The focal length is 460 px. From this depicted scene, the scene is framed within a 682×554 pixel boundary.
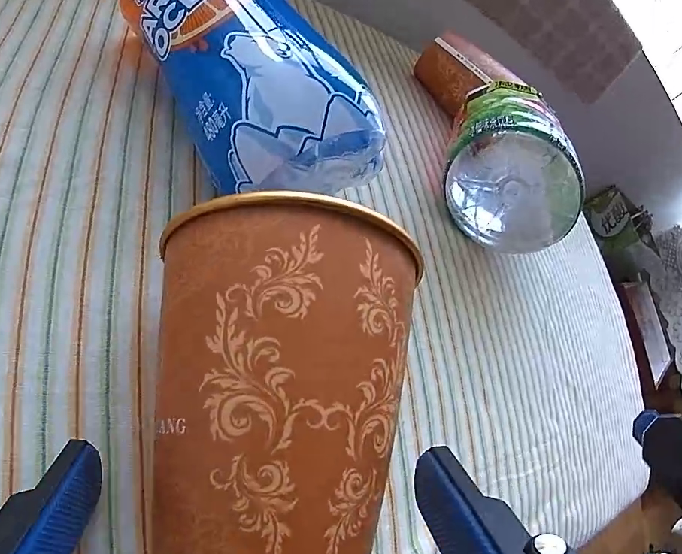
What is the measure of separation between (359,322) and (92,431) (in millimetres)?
80

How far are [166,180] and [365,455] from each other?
0.408 feet

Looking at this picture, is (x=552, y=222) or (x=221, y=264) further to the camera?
(x=552, y=222)

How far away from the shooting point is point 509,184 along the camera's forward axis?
0.242 metres

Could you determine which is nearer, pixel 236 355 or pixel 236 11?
pixel 236 355

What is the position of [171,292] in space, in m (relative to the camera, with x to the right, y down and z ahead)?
(-0.037, 0.003, 0.096)

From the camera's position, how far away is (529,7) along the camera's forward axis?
15.66 inches

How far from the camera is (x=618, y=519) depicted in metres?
0.294

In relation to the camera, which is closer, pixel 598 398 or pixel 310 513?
pixel 310 513

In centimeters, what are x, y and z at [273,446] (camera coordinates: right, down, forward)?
(-1.2, 3.1, 8.0)

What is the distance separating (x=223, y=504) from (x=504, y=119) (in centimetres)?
22.8

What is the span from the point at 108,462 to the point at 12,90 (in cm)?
14.4

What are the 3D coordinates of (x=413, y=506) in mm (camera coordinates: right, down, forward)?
(32, 88, 166)

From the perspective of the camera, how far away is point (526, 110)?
0.788ft

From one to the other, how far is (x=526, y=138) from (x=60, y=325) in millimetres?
226

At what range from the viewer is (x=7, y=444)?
0.300ft

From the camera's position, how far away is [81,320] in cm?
12.0

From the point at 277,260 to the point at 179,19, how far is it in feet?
0.392

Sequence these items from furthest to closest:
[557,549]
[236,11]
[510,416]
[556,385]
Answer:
[556,385] > [510,416] > [236,11] > [557,549]

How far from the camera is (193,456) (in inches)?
3.19

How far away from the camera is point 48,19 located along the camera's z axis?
0.161 meters

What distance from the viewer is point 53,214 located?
0.128 metres

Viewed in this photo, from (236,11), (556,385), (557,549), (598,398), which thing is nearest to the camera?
(557,549)
